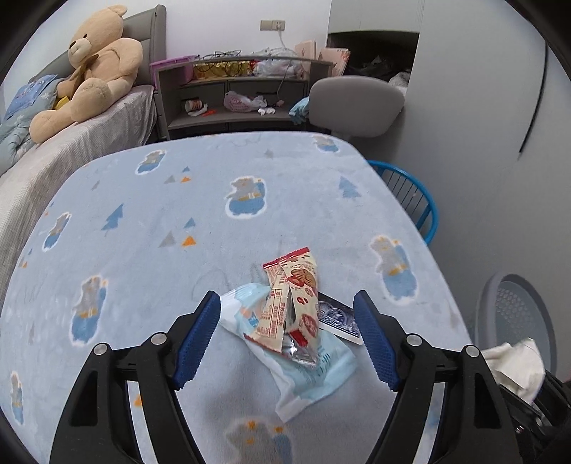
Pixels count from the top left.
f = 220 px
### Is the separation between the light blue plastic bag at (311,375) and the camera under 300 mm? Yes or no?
Yes

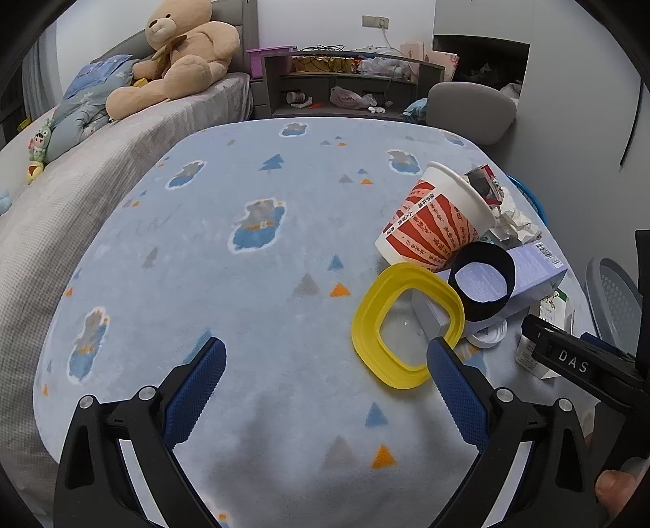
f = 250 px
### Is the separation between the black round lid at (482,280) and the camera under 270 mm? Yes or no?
Yes

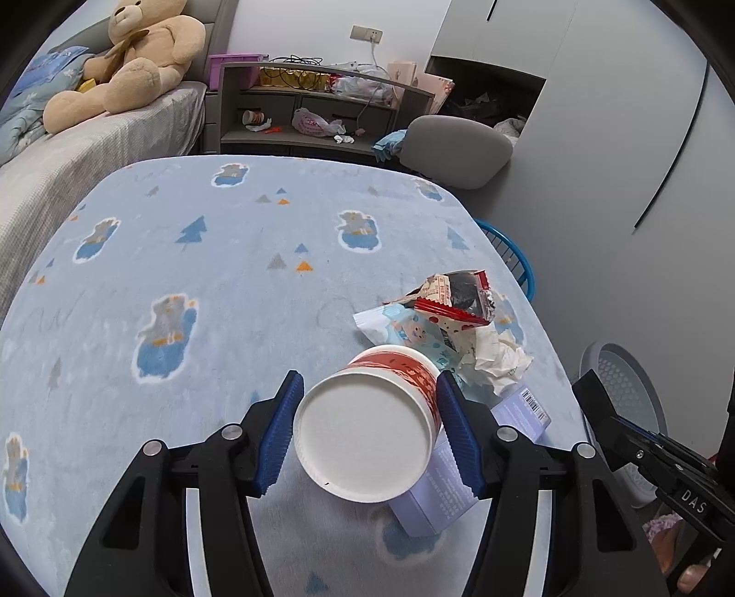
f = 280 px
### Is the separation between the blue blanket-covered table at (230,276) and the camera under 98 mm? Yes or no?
No

